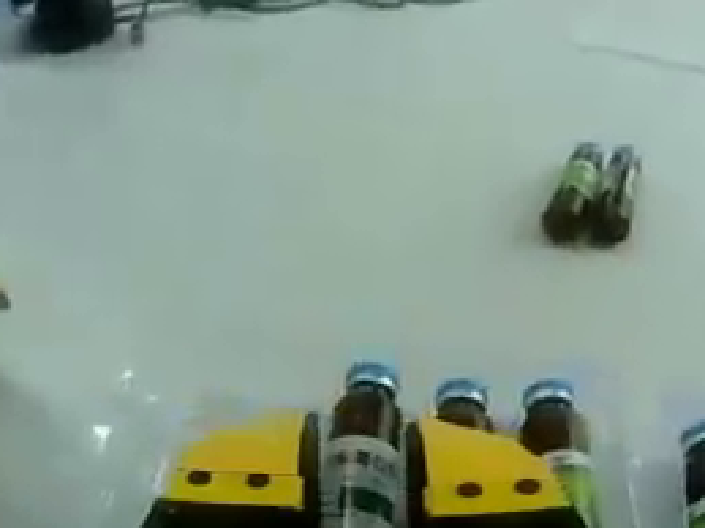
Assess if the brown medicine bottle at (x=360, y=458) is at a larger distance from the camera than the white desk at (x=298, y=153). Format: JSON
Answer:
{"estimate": false}
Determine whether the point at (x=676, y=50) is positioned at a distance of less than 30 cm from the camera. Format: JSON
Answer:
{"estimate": false}
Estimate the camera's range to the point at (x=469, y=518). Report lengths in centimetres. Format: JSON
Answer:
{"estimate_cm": 7.8}
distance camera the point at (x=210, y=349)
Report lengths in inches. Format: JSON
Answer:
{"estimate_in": 7.6}
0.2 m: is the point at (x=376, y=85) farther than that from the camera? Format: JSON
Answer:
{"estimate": true}
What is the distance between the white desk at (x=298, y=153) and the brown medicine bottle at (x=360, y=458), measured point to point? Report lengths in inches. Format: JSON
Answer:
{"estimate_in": 8.6}
